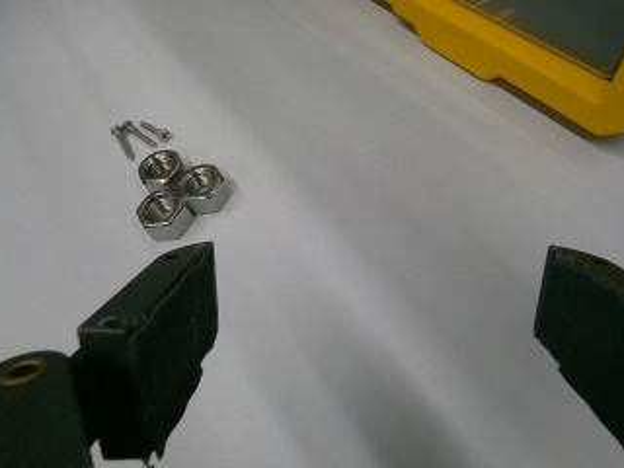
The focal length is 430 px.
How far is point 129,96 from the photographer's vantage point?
269 millimetres

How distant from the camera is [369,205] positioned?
196 mm

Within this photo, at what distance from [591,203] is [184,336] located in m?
0.179

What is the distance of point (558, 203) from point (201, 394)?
6.61 inches

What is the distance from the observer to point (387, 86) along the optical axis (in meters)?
0.238

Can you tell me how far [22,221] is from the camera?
223 millimetres

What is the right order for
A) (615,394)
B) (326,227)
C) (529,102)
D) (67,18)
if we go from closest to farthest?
(615,394)
(326,227)
(529,102)
(67,18)

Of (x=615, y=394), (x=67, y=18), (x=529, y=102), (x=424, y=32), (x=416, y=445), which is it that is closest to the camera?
(x=615, y=394)

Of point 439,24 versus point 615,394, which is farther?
point 439,24

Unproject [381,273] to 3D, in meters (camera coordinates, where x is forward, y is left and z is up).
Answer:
(0.176, -0.029, -0.017)

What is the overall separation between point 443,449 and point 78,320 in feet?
0.509

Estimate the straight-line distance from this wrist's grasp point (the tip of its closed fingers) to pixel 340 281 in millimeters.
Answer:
66

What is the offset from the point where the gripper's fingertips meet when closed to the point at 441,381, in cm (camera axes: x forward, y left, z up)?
(3.7, -3.1, -4.6)

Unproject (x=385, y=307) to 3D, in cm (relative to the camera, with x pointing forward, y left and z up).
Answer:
(16.7, -2.9, -2.9)

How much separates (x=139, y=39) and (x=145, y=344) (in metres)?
0.299

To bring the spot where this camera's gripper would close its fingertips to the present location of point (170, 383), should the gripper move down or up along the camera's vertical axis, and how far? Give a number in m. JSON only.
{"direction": "down", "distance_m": 0.018}

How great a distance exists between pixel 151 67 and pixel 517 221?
24.3 centimetres

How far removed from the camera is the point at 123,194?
22.4cm

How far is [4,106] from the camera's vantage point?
0.920 ft

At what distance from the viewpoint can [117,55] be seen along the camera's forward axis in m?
0.296

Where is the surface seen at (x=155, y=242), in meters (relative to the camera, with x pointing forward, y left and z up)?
(0.203, 0.073, -0.004)

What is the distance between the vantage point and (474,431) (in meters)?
0.138

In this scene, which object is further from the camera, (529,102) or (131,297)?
(529,102)

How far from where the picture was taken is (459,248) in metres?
0.176

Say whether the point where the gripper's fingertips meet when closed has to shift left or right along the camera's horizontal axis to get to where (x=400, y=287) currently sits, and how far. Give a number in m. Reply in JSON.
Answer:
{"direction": "right", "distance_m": 0.021}

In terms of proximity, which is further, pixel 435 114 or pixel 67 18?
pixel 67 18

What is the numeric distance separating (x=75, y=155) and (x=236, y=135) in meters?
0.094
